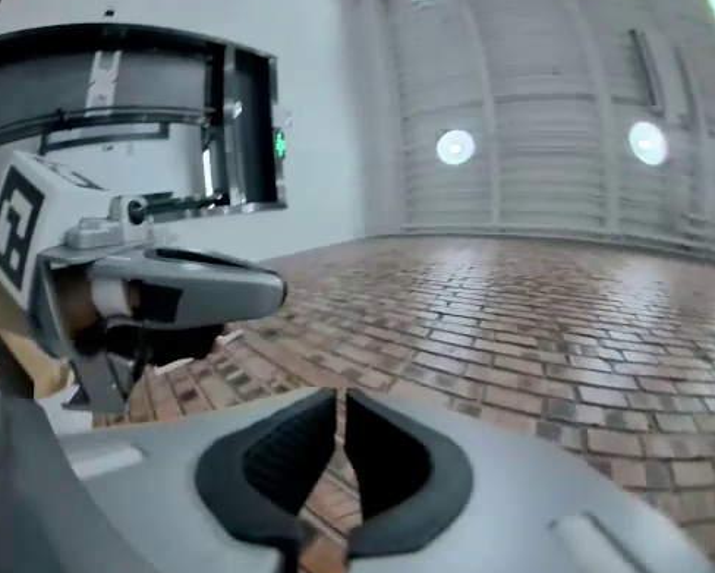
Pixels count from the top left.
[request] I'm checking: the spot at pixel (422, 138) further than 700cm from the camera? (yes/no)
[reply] no
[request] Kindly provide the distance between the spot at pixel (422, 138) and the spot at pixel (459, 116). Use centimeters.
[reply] 73.0cm
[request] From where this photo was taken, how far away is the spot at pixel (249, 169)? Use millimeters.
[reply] 2075mm
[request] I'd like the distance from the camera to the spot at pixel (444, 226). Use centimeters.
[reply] 355.0cm
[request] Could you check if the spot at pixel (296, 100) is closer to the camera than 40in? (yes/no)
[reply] no
